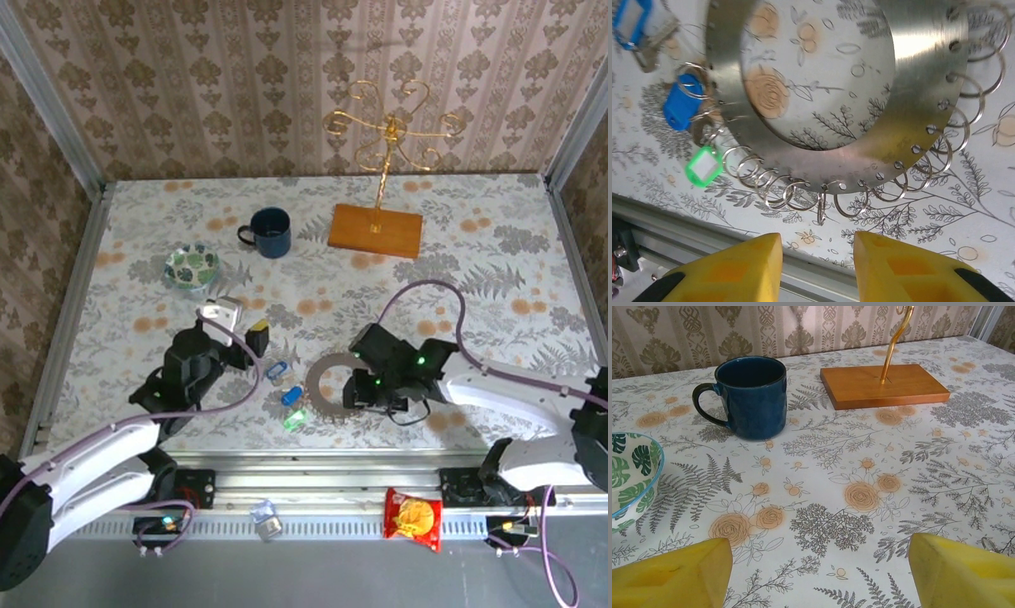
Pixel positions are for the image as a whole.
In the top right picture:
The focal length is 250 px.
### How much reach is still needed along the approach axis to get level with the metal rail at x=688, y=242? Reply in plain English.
Along where the gripper points, the separation between its tips and the metal rail at x=688, y=242 is 11.1 centimetres.

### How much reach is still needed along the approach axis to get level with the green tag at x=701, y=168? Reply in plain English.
Along where the gripper points, the separation between its tips and the green tag at x=701, y=168 is 9.5 centimetres.

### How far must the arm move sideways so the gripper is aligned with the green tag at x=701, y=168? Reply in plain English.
In the left-right direction, the green tag at x=701, y=168 is displaced from the claw by 8.7 centimetres left.

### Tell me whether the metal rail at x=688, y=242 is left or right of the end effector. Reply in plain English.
From the hand's current position, the metal rail at x=688, y=242 is to the left.

